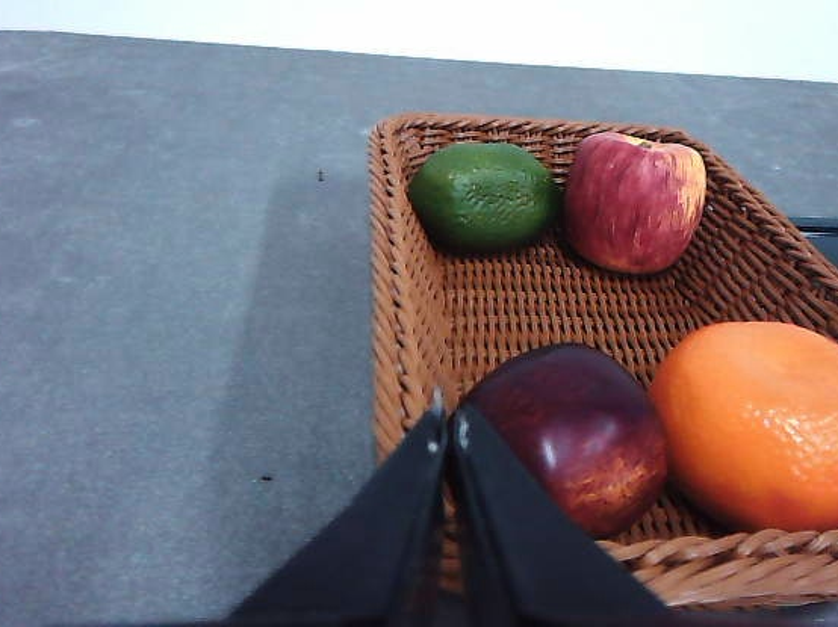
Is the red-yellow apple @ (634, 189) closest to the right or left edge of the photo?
Right
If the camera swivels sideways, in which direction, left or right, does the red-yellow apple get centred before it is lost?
Right
